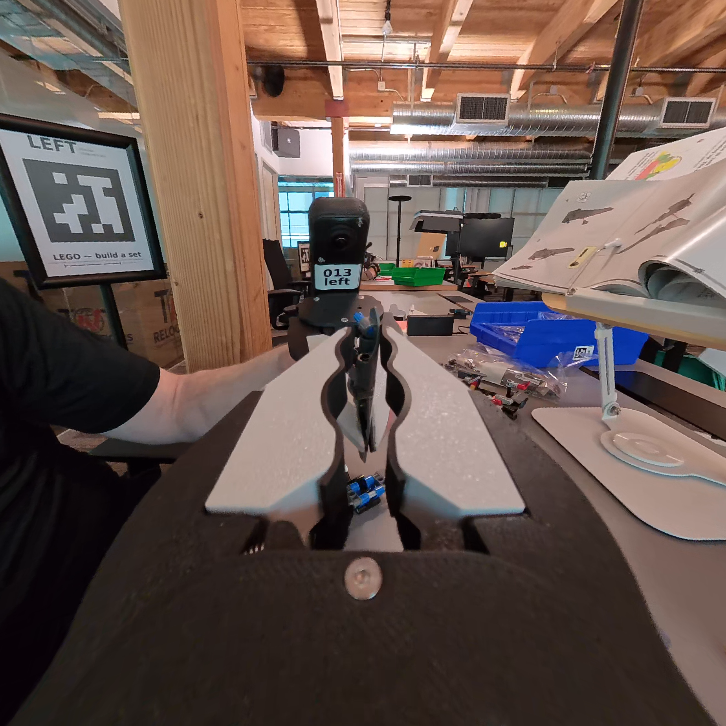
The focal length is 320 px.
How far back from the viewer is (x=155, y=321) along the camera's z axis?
2641 millimetres

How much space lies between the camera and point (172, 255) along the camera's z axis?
717 millimetres

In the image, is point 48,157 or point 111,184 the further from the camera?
point 111,184

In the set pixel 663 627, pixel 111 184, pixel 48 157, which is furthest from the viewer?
pixel 111 184

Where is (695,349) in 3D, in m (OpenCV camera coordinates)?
(2.313, -0.101, 2.175)

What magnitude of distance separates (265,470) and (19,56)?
4.71m

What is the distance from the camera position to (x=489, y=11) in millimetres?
3318

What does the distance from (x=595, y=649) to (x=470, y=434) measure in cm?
4.3

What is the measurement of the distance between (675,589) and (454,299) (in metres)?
1.50

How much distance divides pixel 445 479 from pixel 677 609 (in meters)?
0.27

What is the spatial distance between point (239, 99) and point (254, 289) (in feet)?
1.33

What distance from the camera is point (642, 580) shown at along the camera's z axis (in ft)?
0.75

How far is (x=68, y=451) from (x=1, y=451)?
0.10m

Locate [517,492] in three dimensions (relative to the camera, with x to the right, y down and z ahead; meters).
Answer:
(0.032, 0.027, 0.067)

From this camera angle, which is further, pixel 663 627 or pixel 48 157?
pixel 48 157

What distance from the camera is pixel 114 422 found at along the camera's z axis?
15.35 inches

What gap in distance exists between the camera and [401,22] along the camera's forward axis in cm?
351.1

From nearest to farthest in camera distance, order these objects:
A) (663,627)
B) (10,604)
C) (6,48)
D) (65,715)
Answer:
(65,715), (663,627), (10,604), (6,48)

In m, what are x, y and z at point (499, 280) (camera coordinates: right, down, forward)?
(0.224, -0.138, 0.519)

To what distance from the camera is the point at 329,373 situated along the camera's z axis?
10.1cm

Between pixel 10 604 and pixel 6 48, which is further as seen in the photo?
pixel 6 48

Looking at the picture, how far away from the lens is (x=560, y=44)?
3.26 m

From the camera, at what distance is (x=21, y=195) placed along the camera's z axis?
61.6 centimetres
